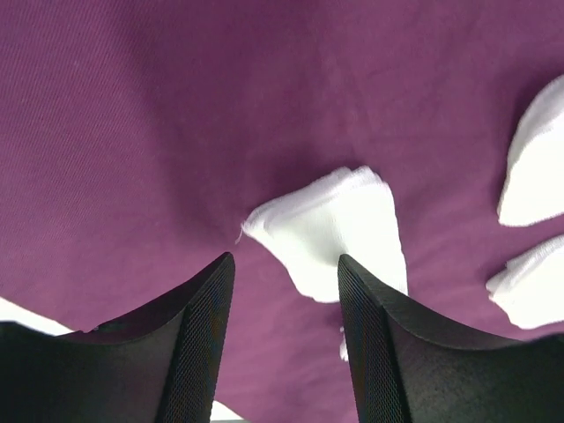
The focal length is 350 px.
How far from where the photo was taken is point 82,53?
9.6 cm

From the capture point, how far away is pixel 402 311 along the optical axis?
0.085m

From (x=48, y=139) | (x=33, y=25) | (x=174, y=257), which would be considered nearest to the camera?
(x=33, y=25)

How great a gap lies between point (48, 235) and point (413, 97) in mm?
153

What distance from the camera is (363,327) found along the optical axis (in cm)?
10.1

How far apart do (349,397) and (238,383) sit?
0.350ft

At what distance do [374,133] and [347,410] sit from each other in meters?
0.300

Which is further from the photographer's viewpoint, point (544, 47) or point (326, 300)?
point (326, 300)

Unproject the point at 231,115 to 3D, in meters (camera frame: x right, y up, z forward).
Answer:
(-0.019, 0.032, 0.112)

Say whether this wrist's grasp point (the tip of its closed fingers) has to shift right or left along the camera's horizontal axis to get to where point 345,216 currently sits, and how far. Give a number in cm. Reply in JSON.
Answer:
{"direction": "right", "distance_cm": 2.3}

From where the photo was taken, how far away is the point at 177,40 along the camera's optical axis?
0.314 feet

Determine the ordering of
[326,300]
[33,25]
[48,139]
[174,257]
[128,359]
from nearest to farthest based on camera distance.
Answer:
[128,359] → [33,25] → [48,139] → [174,257] → [326,300]

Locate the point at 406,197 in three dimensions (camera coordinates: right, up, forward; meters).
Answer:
(0.050, 0.007, 0.143)

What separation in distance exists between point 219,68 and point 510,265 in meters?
0.170

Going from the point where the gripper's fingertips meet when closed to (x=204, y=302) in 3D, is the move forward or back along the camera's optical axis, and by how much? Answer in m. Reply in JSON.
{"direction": "back", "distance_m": 0.051}

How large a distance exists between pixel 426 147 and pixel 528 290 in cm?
12.1

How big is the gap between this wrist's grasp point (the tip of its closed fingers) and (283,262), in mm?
7

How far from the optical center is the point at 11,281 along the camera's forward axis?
16.1 centimetres

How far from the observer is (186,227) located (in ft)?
0.478

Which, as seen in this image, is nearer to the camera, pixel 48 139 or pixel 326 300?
pixel 48 139

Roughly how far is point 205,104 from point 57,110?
4.6 cm

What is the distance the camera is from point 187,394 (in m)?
0.082

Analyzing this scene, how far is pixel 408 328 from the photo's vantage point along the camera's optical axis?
2.82 inches

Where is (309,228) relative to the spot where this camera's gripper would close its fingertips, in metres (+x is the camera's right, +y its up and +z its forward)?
(0.010, 0.015, -0.012)

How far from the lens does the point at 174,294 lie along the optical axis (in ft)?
0.321

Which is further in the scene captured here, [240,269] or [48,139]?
[240,269]

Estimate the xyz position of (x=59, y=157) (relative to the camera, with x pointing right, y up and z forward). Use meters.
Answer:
(-0.079, 0.020, 0.118)
